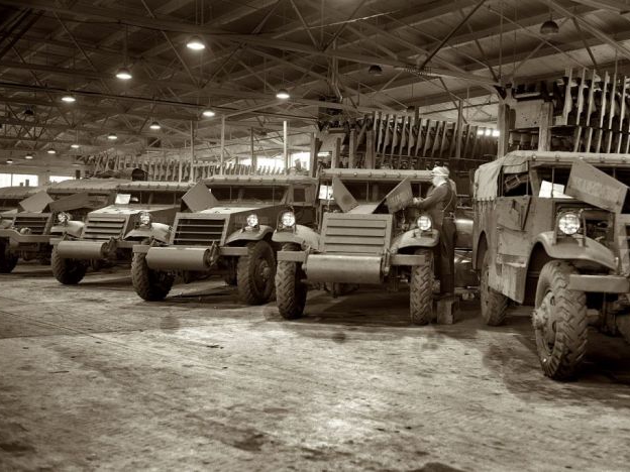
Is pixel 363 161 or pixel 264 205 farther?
pixel 363 161

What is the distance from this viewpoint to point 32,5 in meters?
11.3

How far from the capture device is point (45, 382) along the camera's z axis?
4.64m

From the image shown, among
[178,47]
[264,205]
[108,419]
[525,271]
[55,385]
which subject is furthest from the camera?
[178,47]

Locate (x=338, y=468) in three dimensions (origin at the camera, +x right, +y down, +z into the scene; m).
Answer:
(0.11, 1.07, 3.20)

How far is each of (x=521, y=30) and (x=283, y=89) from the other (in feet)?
22.2

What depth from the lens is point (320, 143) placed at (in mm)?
14773

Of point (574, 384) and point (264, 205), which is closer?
point (574, 384)

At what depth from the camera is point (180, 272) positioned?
347 inches

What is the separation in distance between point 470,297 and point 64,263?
20.1 feet

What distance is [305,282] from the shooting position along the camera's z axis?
750 centimetres

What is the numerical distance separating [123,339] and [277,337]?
1.40 m

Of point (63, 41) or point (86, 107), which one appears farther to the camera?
point (86, 107)

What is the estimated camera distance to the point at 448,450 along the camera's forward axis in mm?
3468

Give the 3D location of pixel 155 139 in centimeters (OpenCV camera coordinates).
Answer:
(-700, -424, 3064)

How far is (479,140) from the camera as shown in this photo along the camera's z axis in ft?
50.2

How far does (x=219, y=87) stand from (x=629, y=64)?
10075 mm

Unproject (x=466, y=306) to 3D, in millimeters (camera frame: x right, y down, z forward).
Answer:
(2025, 935, 9271)

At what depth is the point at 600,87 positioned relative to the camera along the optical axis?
11618 mm

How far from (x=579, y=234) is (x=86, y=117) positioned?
22891 millimetres

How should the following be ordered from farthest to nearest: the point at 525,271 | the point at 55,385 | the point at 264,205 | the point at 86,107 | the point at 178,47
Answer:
the point at 86,107, the point at 178,47, the point at 264,205, the point at 525,271, the point at 55,385

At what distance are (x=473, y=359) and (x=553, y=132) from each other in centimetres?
706

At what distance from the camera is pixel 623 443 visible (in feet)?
11.9
